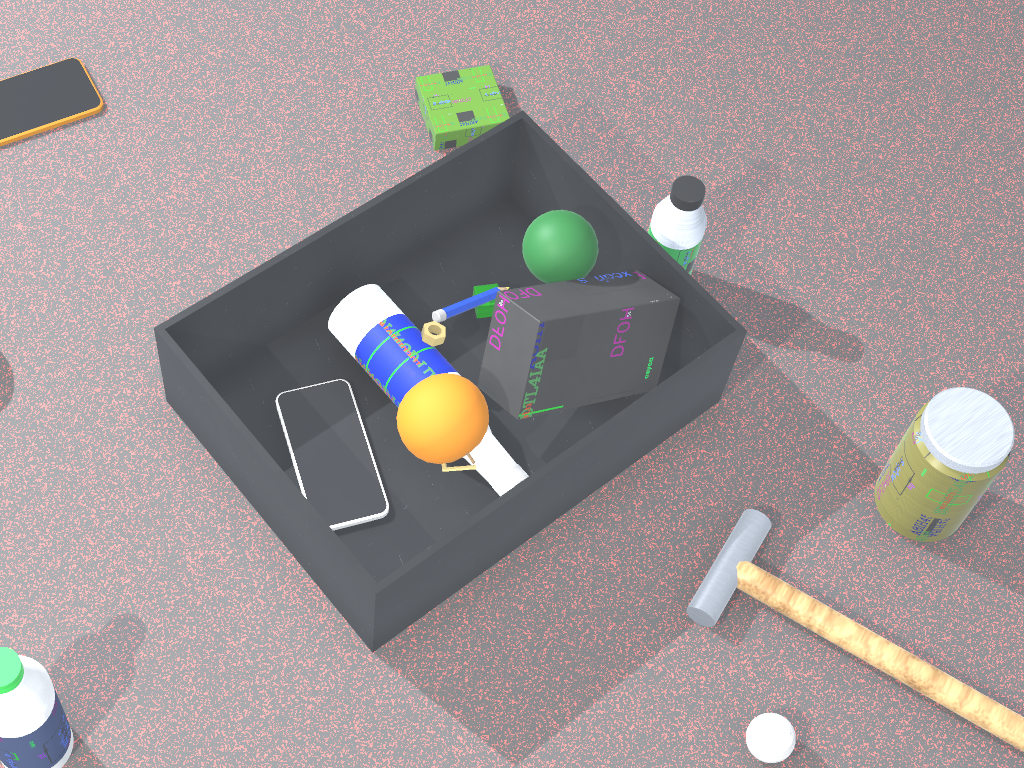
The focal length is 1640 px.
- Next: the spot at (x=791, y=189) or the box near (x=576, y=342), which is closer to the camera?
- The box near (x=576, y=342)
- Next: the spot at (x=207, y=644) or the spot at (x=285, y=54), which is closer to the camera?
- The spot at (x=207, y=644)
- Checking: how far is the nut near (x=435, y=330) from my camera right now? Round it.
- 1.4 metres
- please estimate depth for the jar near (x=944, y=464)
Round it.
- 1.3 metres
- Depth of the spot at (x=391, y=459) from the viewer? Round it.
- 1.4 metres
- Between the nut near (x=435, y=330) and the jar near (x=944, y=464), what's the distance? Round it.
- 0.5 metres
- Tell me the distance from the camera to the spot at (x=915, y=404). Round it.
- 1.5 metres
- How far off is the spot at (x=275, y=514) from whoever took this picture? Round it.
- 1.4 metres
